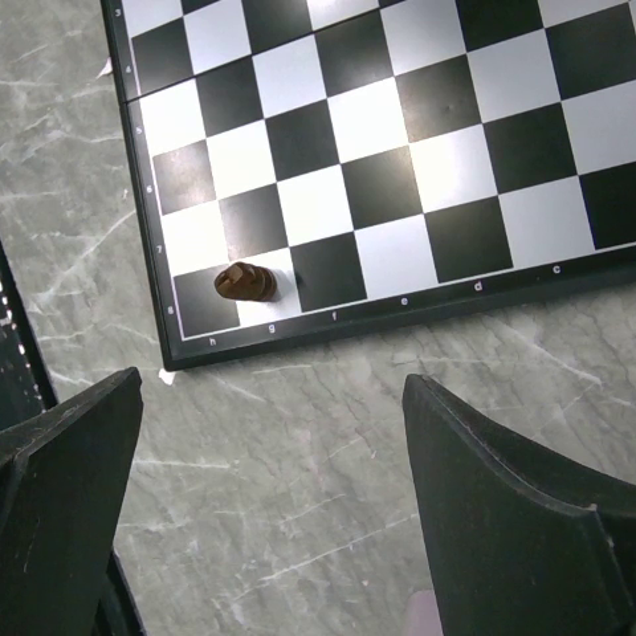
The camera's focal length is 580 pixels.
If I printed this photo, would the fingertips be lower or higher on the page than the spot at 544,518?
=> higher
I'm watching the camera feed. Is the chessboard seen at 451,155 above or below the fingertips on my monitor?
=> above
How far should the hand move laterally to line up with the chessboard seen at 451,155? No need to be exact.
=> 3 inches right
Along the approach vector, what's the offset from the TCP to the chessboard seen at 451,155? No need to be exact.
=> 5 inches
